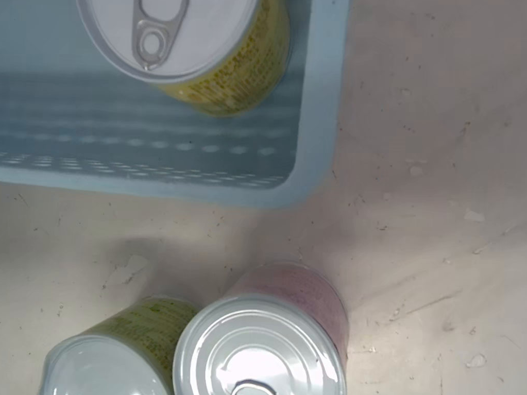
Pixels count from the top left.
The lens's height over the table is 0.193 m.
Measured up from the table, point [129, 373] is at 0.062 m.
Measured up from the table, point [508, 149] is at 0.000 m.
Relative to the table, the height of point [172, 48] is 0.063 m.
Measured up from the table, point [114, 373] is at 0.061 m.
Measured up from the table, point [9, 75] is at 0.000 m.
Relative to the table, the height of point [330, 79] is 0.085 m.
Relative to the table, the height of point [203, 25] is 0.063 m.
